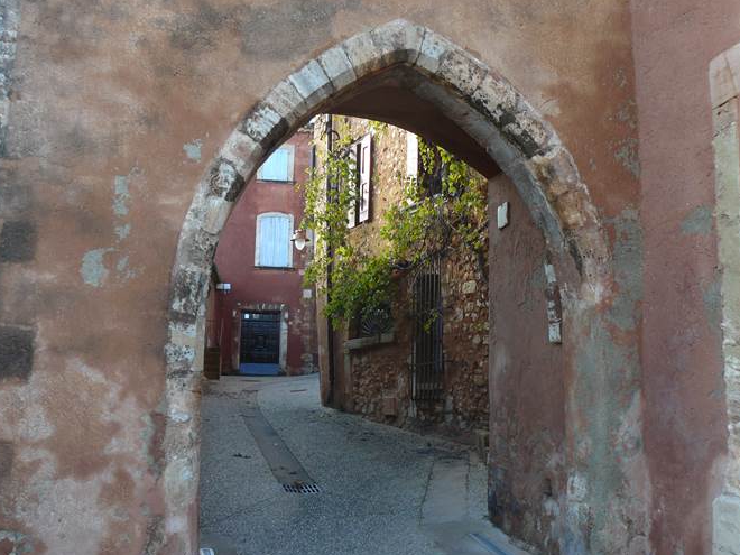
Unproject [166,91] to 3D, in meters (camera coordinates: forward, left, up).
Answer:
(3.37, 0.89, 0.82)

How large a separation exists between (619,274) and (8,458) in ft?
9.41

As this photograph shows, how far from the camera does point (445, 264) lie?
8.08 m

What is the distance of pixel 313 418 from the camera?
9642mm

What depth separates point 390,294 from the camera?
30.4 ft

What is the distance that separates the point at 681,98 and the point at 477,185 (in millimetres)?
3603

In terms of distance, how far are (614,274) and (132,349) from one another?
7.52ft

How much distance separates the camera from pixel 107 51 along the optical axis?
334cm

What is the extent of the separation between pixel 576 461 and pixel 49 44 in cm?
307

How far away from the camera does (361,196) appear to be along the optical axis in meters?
10.3

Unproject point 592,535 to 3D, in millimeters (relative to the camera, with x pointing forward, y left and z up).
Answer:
(3625, -1048, -1215)

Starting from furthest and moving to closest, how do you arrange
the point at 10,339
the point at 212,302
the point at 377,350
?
the point at 212,302 > the point at 377,350 > the point at 10,339

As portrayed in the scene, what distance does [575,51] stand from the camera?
3.94 meters

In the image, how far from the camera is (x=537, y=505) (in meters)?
4.28

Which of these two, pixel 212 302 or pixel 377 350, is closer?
pixel 377 350

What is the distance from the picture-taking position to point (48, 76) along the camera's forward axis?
3.26 m

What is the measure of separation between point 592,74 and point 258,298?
15.3 meters

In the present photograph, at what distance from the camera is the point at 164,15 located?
3.43 m

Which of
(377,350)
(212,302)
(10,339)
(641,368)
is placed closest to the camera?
(10,339)

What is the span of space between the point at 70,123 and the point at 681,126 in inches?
108

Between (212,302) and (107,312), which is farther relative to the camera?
(212,302)

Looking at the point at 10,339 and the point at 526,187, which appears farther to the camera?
the point at 526,187

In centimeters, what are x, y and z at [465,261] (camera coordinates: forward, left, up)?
(759, -94, 15)
